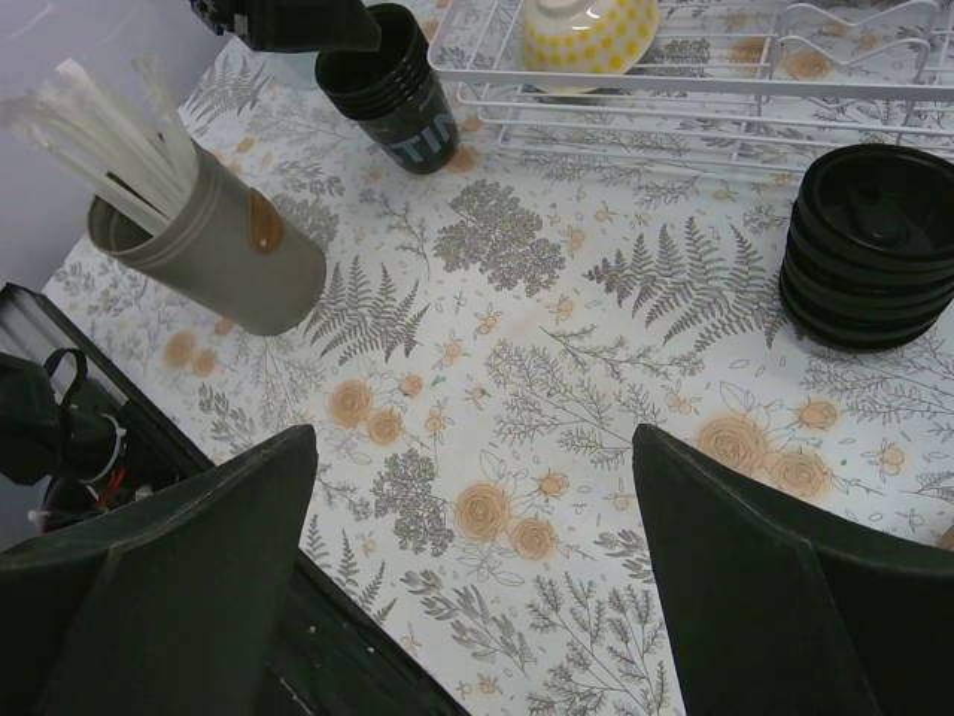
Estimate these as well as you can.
Operator: Which way in the image should the grey utensil cup located at column 230, row 254 be dragged so it ends up nearer the black cup located at column 385, row 90, right or left?
A) left
B) right
Robot: B)
Operator: Were the black cup located at column 385, row 90 and the grey utensil cup located at column 230, row 254 swapped, would the camera then see the black cup located at column 385, row 90 to the right or left of the grey utensil cup located at column 230, row 254?
A) left
B) right
Robot: A)
